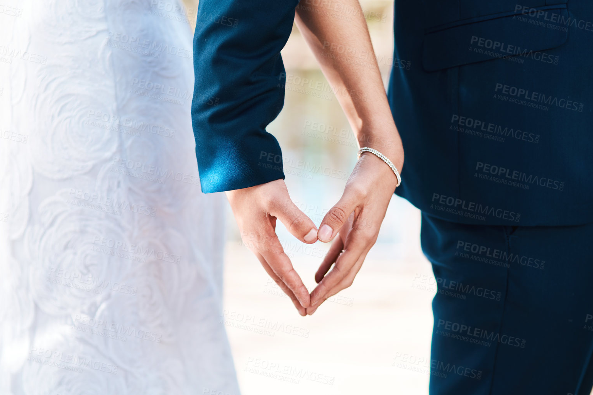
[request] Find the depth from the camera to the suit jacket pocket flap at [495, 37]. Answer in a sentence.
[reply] The camera is separated from the suit jacket pocket flap at [495, 37] by 69.2 centimetres.
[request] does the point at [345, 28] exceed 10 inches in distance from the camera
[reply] yes
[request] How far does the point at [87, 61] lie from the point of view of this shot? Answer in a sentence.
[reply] The point at [87, 61] sits 70.3 centimetres from the camera.
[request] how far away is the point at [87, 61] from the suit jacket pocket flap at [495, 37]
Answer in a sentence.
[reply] A string stretched from the suit jacket pocket flap at [495, 37] to the point at [87, 61] would measure 39.0 centimetres.
